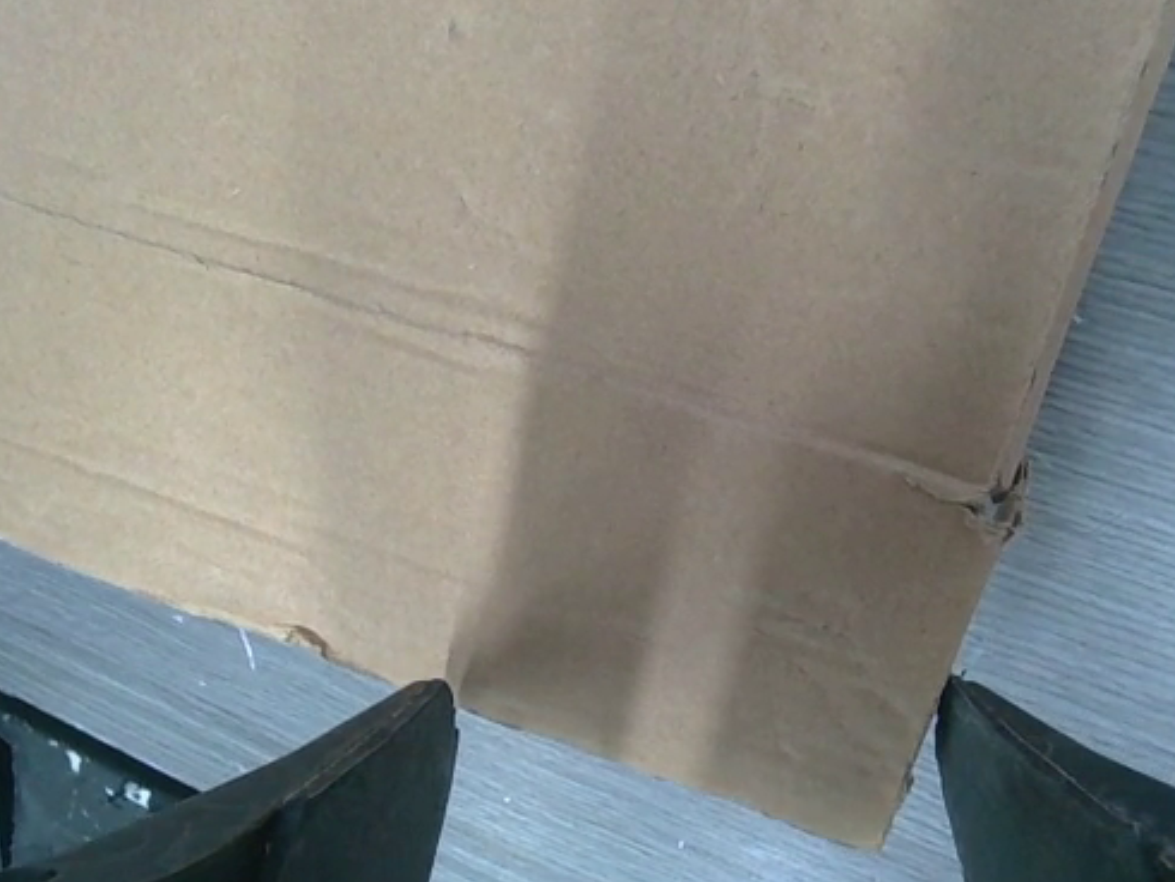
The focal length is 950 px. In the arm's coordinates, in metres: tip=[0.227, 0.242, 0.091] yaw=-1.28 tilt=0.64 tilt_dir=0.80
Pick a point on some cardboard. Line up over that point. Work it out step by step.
Cardboard: at (576, 355)
Going straight down, the gripper lands at: (685, 694)
Offset right in the image ~ -0.011 m
Offset up in the image ~ 0.052 m
Image right, in the arm's axes = (cos(yaw), sin(yaw)) = (cos(-1.28), sin(-1.28)) = (0.287, -0.958)
Image up, in the arm's axes = (-sin(yaw), cos(yaw)) = (0.958, 0.287)
Move = offset right * image right + offset up * image up = -0.011 * (0.287, -0.958) + 0.052 * (0.958, 0.287) = (0.047, 0.025) m
Goal = tip + move = (0.227, 0.242) + (0.047, 0.025) = (0.274, 0.267) m
Distance to move = sqrt(0.047**2 + 0.025**2) = 0.053 m
Lined up before moving (within 0.02 m)? 0.053 >= 0.02, so no
